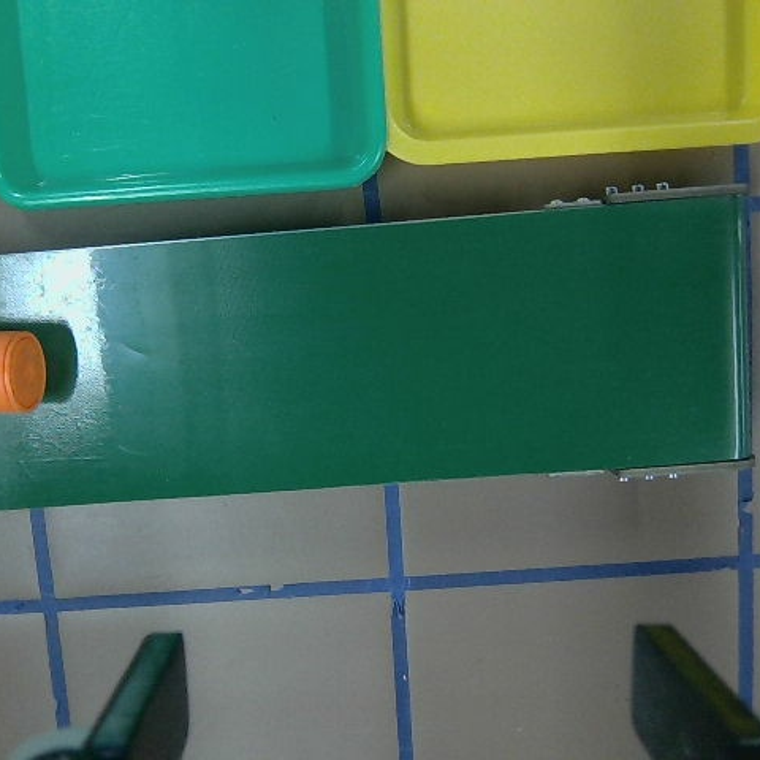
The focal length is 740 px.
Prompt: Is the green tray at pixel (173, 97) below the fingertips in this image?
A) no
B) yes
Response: A

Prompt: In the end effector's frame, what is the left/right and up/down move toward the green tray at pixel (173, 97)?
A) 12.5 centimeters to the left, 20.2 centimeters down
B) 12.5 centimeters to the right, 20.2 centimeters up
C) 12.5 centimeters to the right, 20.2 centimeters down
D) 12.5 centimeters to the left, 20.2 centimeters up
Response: D

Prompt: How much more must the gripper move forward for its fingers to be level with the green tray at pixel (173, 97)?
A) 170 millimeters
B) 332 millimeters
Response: B

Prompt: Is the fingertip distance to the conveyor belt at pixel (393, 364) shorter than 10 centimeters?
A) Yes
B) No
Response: B

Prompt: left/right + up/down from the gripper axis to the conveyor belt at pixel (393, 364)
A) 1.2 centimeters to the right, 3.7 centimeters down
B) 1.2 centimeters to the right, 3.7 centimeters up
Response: B

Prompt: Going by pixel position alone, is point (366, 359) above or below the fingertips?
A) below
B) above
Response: B

